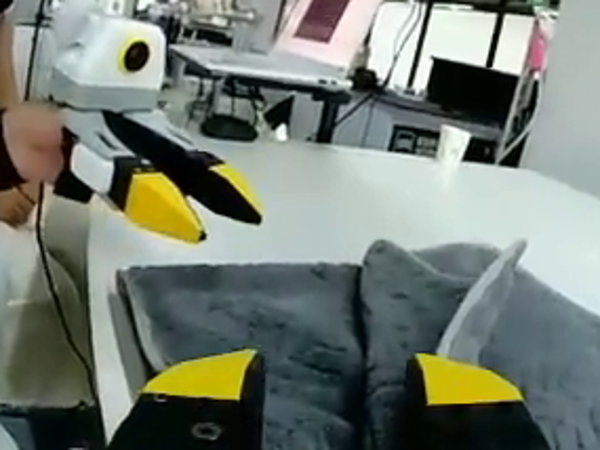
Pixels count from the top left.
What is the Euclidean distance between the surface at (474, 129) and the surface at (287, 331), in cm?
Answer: Close to 271.1 centimeters.
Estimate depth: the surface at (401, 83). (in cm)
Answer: Looks like 454.2 centimeters.
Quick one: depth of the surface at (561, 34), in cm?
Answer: It's about 230.2 centimeters away.
